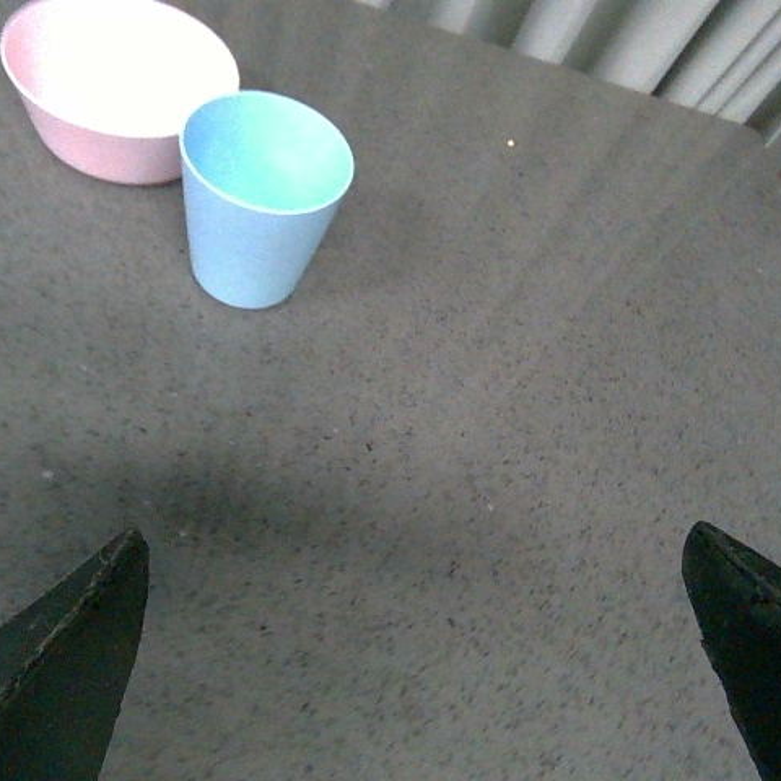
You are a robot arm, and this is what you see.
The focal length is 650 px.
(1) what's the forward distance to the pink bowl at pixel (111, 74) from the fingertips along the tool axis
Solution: 0.357 m
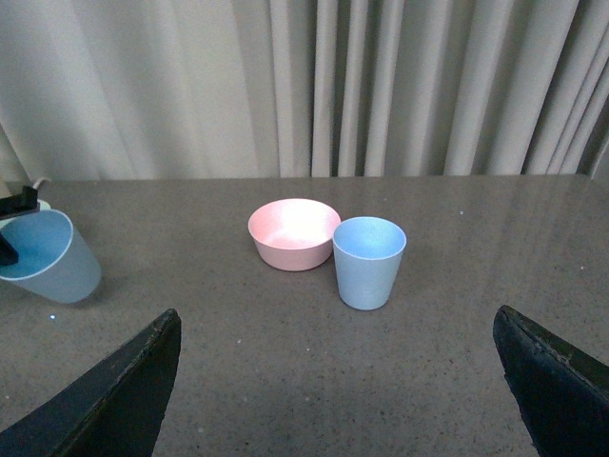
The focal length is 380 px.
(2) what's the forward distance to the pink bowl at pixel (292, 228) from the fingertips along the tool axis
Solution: 0.401 m
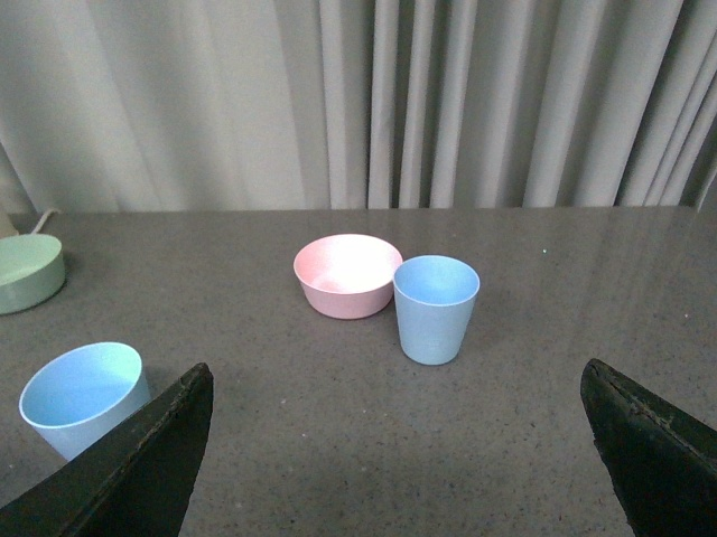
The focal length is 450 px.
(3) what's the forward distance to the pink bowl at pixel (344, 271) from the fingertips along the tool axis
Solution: 0.399 m
